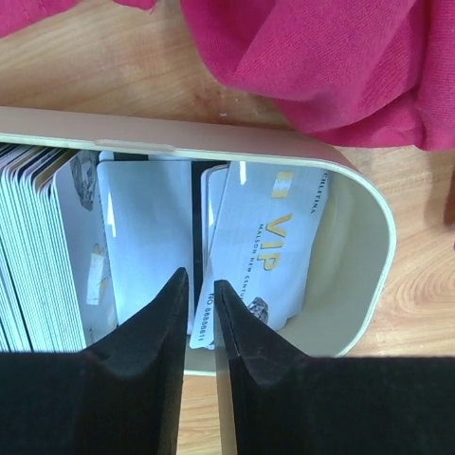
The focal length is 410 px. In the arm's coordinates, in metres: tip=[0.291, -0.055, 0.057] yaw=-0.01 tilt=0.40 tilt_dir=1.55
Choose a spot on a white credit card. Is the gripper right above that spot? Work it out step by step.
White credit card: pixel (275, 194)
Where the gripper would land: (202, 257)
Offset right in the image ≈ 0.028 m
Offset up in the image ≈ 0.026 m
Image right, in the arm's axes = (cos(yaw), sin(yaw)) = (cos(-0.01), sin(-0.01)) = (1.000, -0.010)
Image up, in the arm's axes = (-sin(yaw), cos(yaw)) = (0.010, 1.000)
Move = offset right × image right + offset up × image up = 0.028 × (1.000, -0.010) + 0.026 × (0.010, 1.000) = (0.028, 0.026) m
Target = tip + move = (0.291, -0.055) + (0.028, 0.026) = (0.319, -0.029) m
Length of the move = √(0.028² + 0.026²) = 0.038 m
Lined up (within 0.02 m)? 0.038 ≥ 0.02, so no
